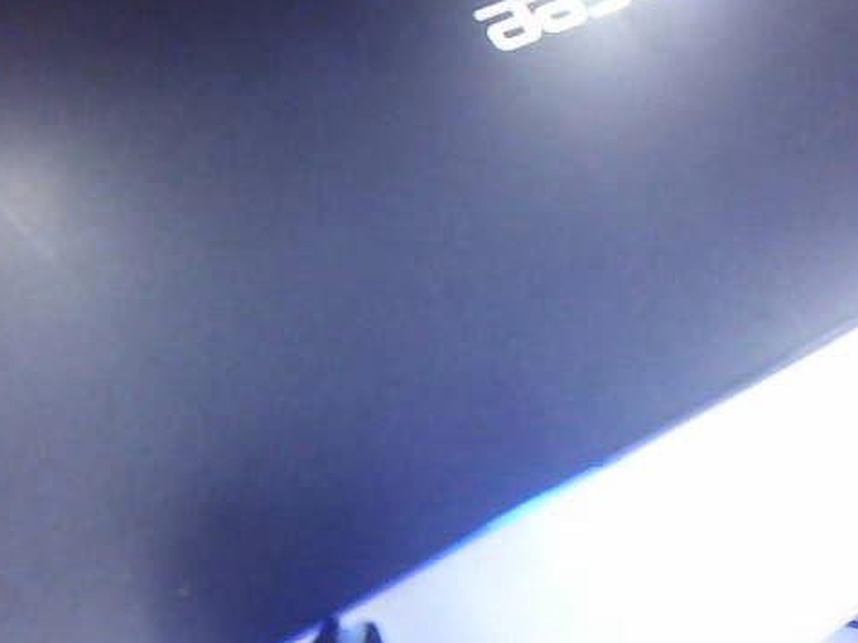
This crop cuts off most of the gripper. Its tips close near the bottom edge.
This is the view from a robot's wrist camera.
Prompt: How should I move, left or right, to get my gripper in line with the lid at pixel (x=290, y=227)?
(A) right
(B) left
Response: B

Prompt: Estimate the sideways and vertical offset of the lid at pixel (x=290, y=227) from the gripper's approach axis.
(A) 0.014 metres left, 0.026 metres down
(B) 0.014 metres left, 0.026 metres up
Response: B

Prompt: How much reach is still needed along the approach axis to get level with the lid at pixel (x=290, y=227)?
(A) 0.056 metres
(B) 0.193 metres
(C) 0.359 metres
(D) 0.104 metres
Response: A

